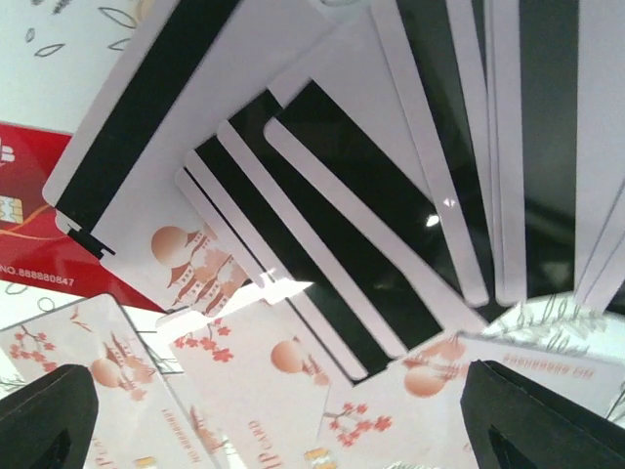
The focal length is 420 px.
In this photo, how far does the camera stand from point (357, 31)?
10.3 centimetres

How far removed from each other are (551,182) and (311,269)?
0.215 feet

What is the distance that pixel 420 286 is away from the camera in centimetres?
12.3

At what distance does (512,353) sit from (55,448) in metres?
0.125

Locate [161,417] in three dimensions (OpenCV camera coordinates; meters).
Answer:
(-0.056, 0.068, 0.151)

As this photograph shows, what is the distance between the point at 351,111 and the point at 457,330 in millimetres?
72

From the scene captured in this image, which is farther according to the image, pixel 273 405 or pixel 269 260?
pixel 273 405

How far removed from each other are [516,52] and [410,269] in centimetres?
5.9

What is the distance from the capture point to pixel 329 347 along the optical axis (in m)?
0.132

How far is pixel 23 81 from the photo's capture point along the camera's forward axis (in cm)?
11.2

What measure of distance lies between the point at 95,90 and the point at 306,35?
0.199 feet

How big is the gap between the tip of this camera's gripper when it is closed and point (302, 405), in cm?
5.5

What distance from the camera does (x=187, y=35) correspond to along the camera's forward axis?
0.338ft

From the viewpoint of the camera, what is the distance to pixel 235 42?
10.5 cm

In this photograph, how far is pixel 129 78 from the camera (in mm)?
109

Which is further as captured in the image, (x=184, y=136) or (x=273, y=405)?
(x=273, y=405)

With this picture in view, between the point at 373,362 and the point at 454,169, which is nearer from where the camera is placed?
the point at 454,169

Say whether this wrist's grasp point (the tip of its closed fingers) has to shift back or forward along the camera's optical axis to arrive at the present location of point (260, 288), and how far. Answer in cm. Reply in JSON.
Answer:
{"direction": "forward", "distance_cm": 3.1}

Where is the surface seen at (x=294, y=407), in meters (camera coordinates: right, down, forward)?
(-0.006, 0.060, 0.144)

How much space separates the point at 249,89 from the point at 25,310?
0.111m

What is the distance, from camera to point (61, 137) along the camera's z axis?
0.118 metres

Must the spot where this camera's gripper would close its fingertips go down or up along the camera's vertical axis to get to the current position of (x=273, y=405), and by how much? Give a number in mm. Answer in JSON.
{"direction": "down", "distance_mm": 25}

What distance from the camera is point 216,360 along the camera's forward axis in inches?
5.49

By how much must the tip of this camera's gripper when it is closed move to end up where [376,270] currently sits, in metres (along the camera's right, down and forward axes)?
(0.024, -0.025, 0.026)

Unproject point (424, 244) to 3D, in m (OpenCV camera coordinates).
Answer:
(0.030, 0.003, 0.118)
